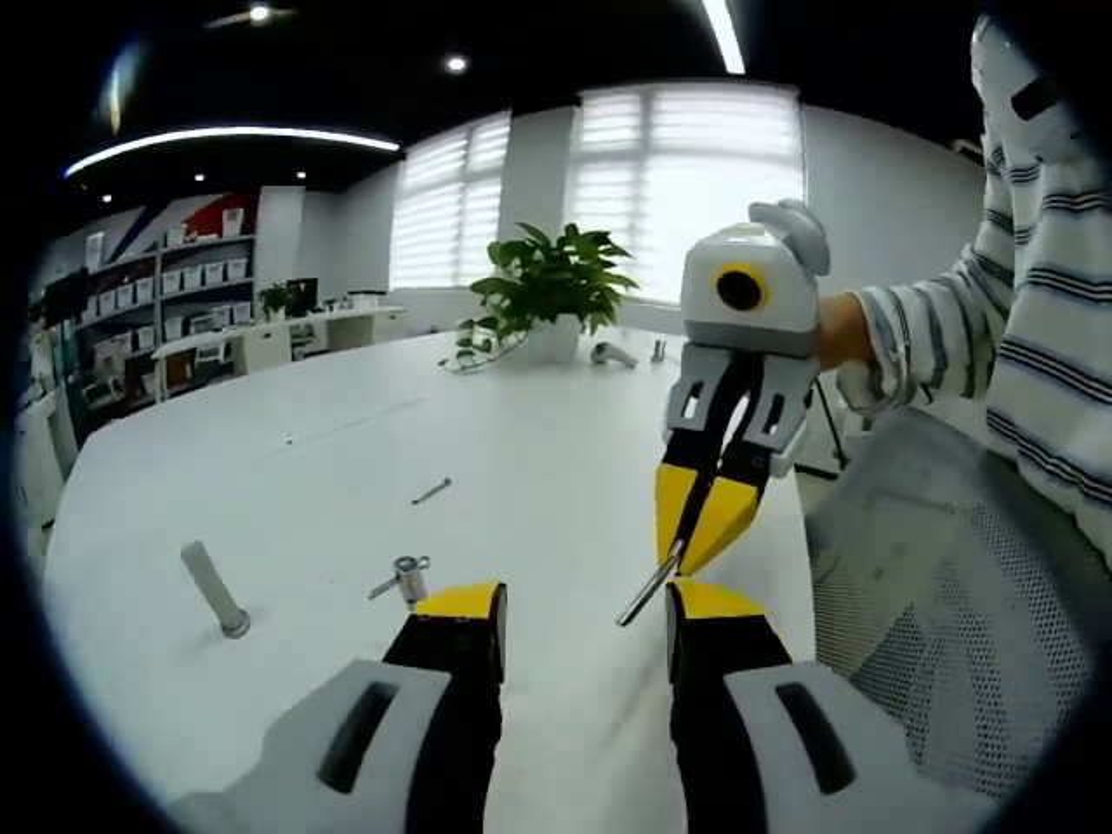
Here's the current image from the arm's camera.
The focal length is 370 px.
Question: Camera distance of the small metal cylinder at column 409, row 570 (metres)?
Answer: 0.152

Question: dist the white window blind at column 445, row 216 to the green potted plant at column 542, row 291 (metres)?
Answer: 3.110

